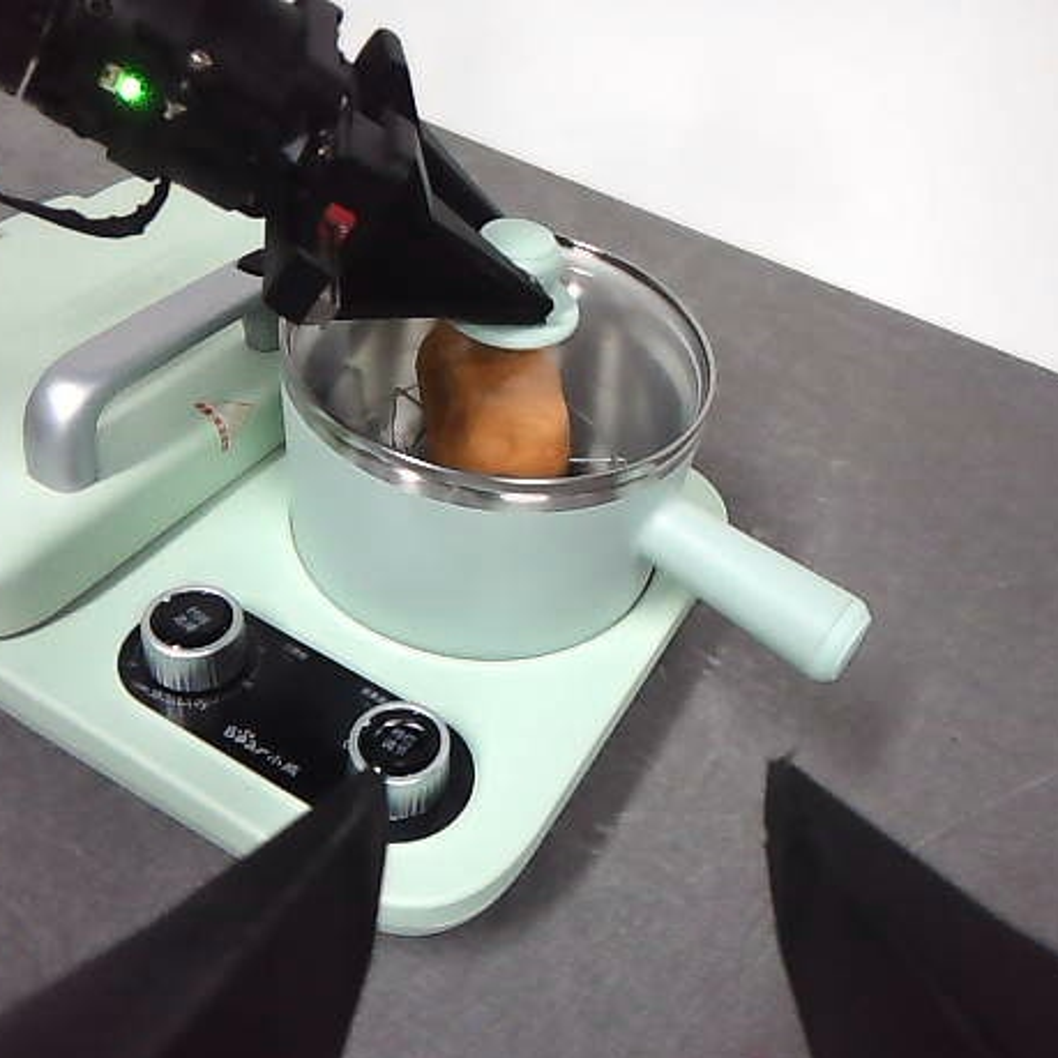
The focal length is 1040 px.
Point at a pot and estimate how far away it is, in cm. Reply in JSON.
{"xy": [455, 563], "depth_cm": 35.6}
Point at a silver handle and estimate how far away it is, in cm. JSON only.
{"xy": [86, 379], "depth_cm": 35.5}
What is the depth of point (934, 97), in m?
0.656
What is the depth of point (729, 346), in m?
0.667
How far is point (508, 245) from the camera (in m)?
0.355
